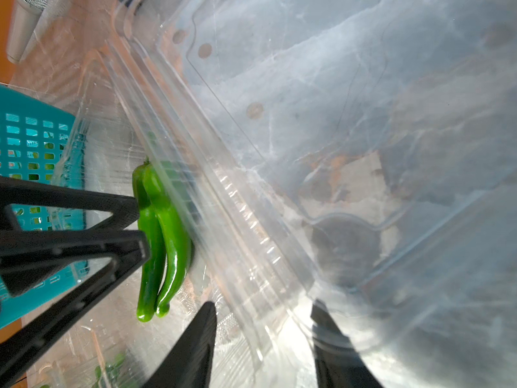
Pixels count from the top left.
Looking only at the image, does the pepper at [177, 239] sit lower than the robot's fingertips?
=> no
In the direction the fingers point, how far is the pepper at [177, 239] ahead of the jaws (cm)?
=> approx. 5.8 cm
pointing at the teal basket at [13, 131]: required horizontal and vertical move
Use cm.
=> left by 24.6 cm, then up by 4.0 cm
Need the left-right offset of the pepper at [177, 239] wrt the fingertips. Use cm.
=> left by 6.0 cm
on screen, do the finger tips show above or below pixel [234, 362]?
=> above
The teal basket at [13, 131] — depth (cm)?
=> approx. 21.3 cm
